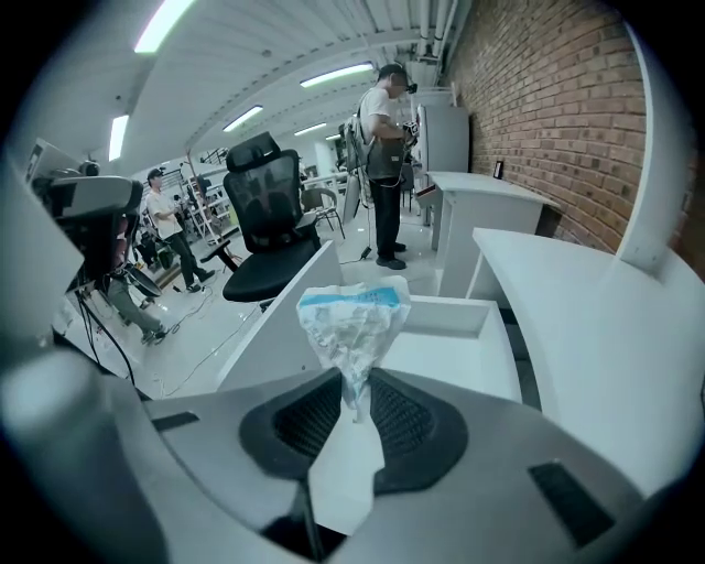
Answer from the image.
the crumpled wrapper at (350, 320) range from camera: 11.0 centimetres
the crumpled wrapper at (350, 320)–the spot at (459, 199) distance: 81.2 centimetres
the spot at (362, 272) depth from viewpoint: 152.2 centimetres
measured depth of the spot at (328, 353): 10.8 centimetres
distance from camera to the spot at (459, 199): 62.6 centimetres
